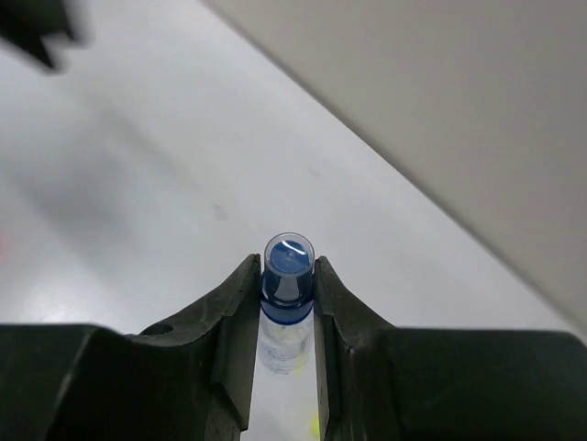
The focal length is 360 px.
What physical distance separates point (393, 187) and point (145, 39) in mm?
475

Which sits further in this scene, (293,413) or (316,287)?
(293,413)

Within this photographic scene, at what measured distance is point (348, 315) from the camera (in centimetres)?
8.6

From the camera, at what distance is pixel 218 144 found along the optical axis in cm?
51.5

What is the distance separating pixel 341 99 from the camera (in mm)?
669

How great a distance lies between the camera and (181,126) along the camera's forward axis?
0.508 m

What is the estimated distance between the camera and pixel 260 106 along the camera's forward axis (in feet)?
1.957

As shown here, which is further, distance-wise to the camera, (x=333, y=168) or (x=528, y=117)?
(x=333, y=168)

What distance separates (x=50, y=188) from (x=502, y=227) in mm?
613

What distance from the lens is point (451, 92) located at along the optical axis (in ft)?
1.722

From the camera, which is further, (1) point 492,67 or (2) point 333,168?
(2) point 333,168

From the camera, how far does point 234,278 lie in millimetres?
117

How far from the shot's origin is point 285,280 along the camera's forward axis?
12.4 cm

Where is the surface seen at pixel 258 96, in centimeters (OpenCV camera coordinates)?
(-7.3, -20.6, 60.8)

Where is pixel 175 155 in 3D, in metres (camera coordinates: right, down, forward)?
(-0.167, -0.082, 0.477)

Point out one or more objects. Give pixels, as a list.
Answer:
- clear blue-capped marker [289,277]

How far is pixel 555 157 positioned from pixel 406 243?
0.225 meters

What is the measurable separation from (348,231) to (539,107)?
293 mm
